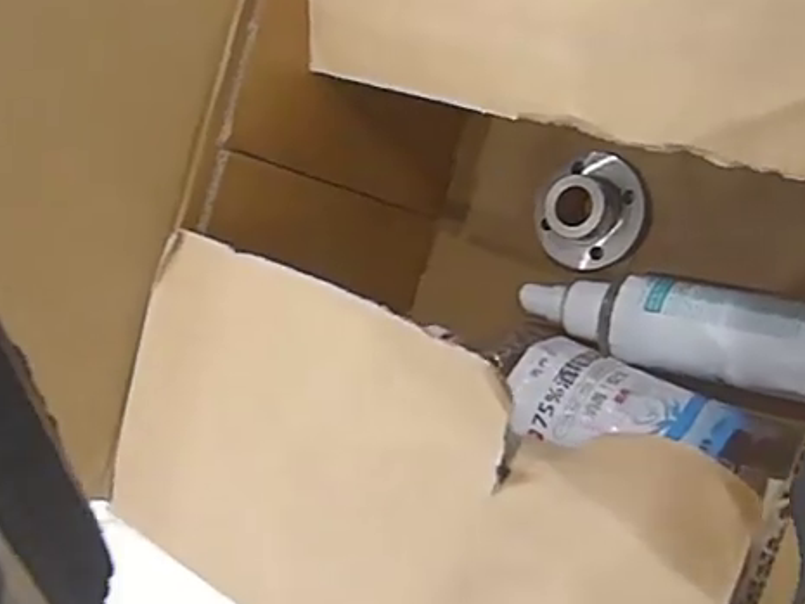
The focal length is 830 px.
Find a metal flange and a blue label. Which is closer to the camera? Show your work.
Metal flange: pixel (589, 215), depth ≈ 37.6 cm
Blue label: pixel (608, 407), depth ≈ 31.4 cm
Depths: 31.4 < 37.6
Closer to the camera: blue label
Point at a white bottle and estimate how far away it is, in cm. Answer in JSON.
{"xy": [717, 324], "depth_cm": 31.7}
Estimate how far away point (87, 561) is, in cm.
10.3
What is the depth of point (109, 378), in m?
0.321
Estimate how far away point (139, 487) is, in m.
0.315
